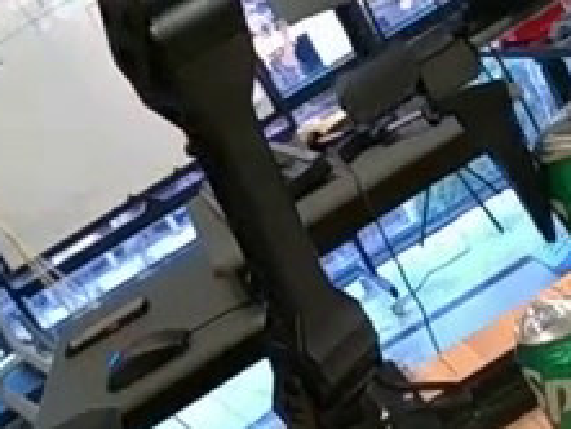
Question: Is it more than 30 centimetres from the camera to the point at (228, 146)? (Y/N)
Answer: Y

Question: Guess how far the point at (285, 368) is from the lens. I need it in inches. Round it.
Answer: The point at (285, 368) sits about 25 inches away.

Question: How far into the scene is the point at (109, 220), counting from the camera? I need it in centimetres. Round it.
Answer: I'd estimate 330 centimetres.

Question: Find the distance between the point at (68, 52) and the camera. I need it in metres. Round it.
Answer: About 3.29 metres.

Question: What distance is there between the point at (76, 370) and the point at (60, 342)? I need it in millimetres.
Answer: My estimate is 237 millimetres.

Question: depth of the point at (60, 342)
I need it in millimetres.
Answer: Roughly 1492 millimetres from the viewpoint.

